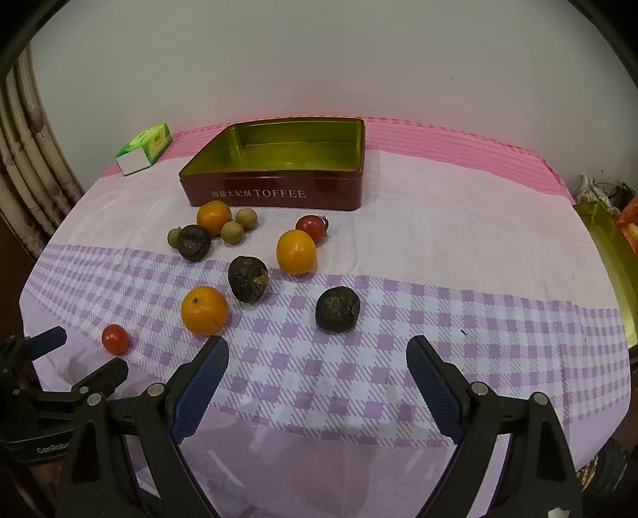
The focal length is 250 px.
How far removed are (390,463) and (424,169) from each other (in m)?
0.360

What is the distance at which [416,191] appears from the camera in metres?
0.287

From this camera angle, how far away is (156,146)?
0.433 metres

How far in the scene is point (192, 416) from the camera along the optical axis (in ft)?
0.224

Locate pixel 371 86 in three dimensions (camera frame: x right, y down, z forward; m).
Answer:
(0.110, -0.374, 0.390)

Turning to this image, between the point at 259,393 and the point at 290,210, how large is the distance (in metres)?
0.197

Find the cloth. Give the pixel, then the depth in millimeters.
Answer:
(439,247), 231 millimeters

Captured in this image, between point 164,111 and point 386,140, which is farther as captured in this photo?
point 164,111

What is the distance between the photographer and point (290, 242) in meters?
0.206

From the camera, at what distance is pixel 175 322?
0.201 meters

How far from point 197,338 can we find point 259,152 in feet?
1.047

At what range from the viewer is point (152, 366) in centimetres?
17.5

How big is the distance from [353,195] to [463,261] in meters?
0.135

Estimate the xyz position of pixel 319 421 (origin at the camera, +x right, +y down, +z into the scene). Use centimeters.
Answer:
(0.2, 10.5, 14.9)

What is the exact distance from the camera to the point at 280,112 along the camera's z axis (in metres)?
0.470

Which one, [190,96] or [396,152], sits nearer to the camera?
[396,152]

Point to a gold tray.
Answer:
(610,255)

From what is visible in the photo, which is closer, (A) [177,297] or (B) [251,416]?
(B) [251,416]

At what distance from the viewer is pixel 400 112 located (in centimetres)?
42.0
